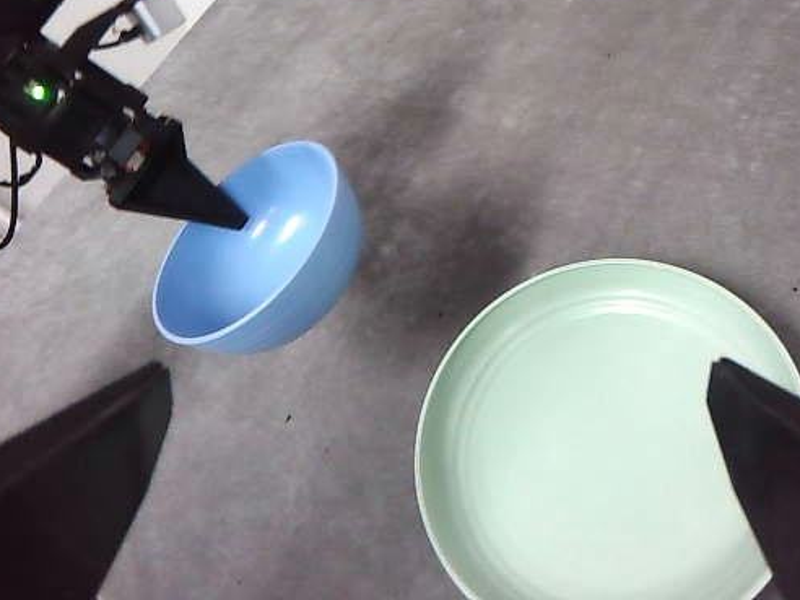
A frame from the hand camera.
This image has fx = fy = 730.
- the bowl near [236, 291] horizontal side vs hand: left
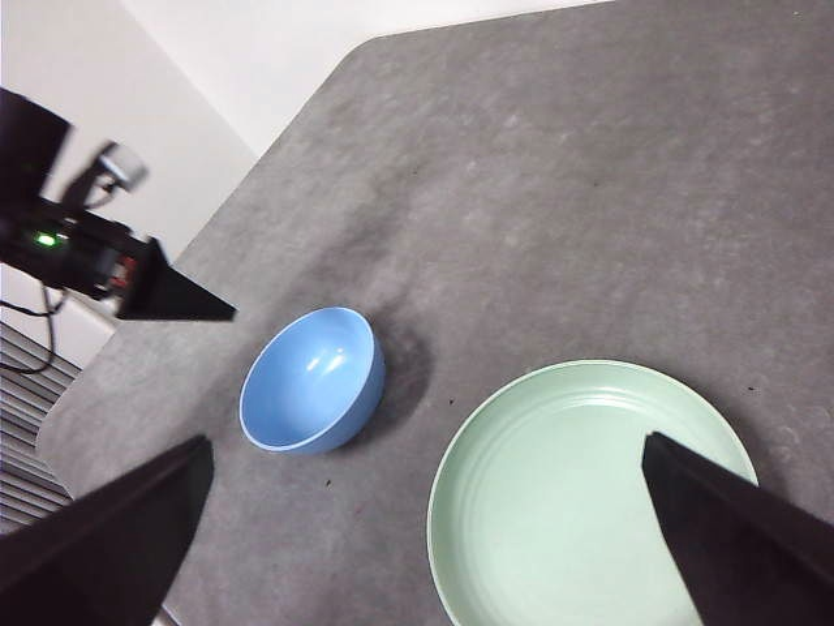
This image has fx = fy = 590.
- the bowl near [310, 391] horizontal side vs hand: left
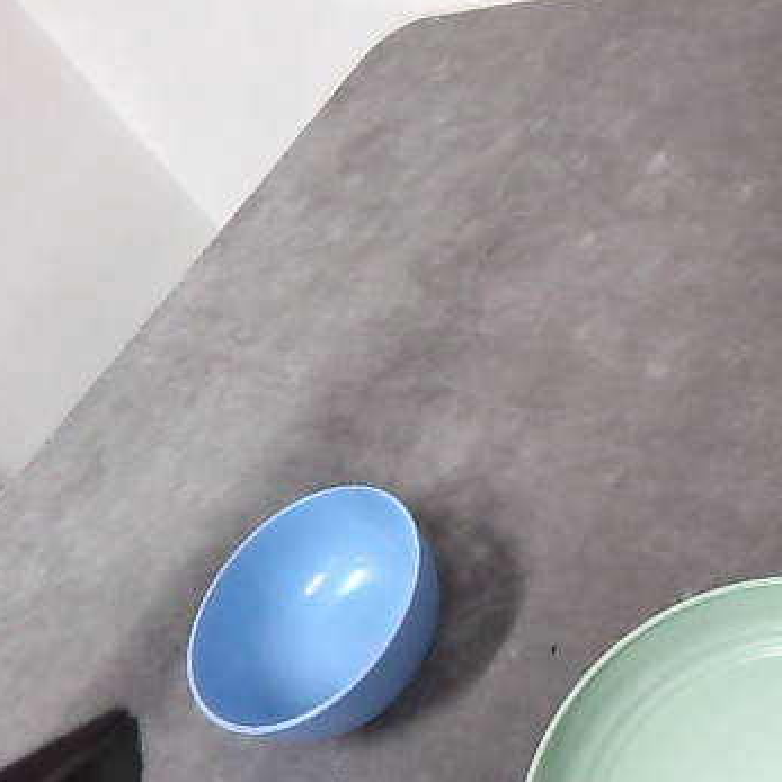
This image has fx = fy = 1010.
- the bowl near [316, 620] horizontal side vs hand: left
